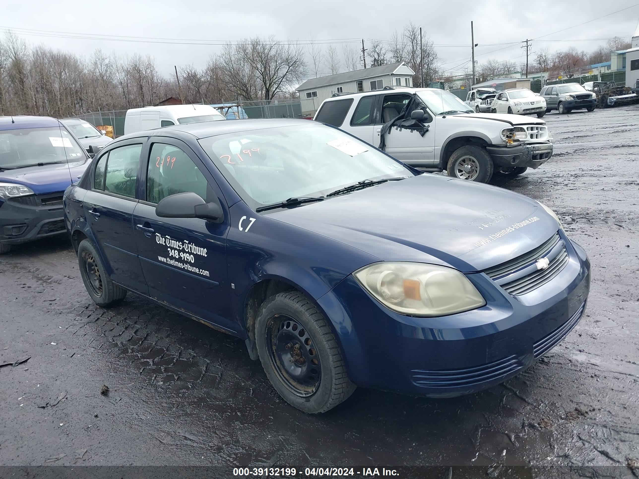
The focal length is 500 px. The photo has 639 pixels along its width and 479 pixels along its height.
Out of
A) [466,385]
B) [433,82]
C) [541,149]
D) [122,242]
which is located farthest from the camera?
[433,82]

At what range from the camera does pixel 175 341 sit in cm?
410

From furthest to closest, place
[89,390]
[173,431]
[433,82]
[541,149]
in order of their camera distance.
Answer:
[433,82], [541,149], [89,390], [173,431]

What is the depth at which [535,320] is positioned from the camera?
2465mm

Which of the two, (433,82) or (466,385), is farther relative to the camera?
(433,82)

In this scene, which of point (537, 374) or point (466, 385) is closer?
point (466, 385)

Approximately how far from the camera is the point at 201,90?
70438 mm

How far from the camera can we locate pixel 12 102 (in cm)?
5438

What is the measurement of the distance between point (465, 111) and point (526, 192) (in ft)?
6.85

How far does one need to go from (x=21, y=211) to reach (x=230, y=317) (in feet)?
17.8

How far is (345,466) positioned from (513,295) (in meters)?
1.19

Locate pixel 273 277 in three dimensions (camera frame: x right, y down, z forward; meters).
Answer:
(-0.26, 0.22, 2.81)

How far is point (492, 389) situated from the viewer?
2.93 meters

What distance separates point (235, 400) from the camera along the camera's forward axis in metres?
3.14

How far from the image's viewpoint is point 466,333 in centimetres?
230

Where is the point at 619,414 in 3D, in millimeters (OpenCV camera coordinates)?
(1565, 915, 2590)

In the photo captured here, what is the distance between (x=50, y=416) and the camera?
3.19 meters

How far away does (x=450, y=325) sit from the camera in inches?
91.2

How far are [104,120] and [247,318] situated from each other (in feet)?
138

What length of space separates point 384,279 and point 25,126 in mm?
8269

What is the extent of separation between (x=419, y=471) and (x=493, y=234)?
1264 millimetres

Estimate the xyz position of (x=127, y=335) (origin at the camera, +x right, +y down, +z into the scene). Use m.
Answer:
(-1.66, 0.83, 4.32)
